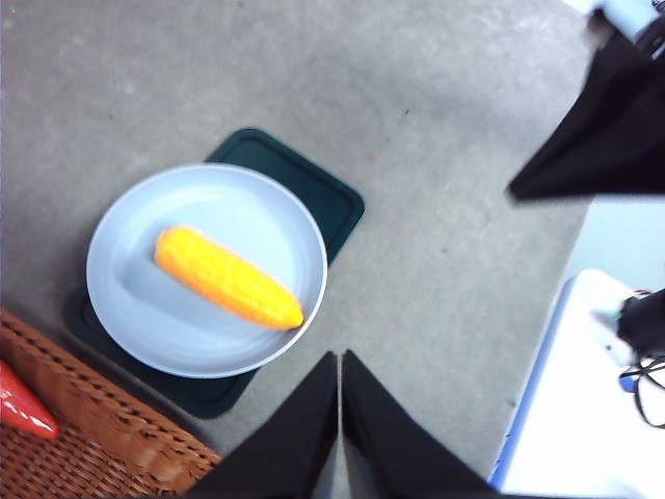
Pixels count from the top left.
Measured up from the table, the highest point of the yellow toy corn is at 5.2cm.
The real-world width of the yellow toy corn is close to 4.3cm.
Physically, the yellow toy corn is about 14.0cm in length.
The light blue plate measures 20.2cm across.
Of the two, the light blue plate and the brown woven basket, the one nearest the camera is the brown woven basket.
